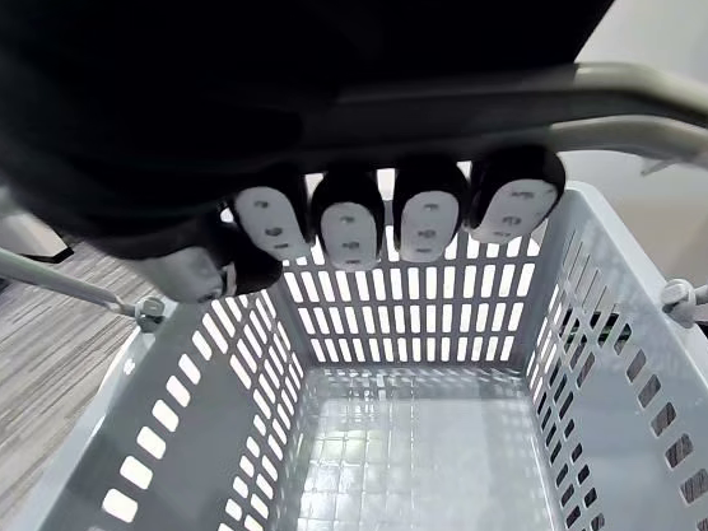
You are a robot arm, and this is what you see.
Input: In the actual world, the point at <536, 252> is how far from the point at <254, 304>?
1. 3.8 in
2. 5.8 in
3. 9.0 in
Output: 3
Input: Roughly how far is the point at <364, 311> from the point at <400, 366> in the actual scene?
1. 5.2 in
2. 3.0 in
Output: 2
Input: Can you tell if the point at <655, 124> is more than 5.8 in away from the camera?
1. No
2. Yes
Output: 1
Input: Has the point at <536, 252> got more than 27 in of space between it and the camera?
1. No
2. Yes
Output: 1
